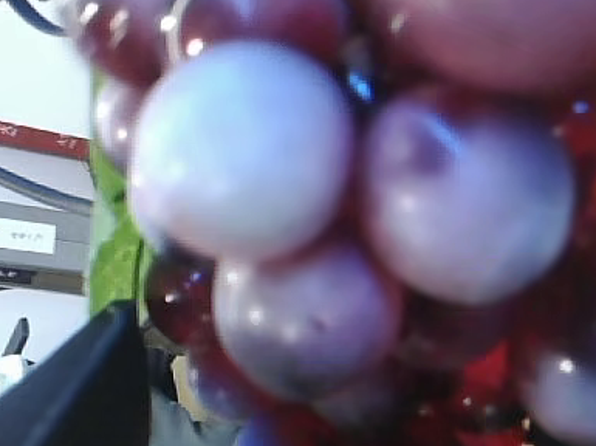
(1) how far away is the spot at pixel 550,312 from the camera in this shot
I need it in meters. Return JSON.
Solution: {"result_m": 0.084}
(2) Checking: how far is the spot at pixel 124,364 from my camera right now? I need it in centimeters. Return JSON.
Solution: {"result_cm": 10.9}
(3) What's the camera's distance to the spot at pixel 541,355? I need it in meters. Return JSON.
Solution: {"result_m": 0.085}
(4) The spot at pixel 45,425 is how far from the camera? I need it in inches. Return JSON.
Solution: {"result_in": 3.4}
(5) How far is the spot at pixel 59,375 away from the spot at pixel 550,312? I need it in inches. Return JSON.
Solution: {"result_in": 2.3}
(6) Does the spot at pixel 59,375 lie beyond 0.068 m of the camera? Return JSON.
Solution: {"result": true}
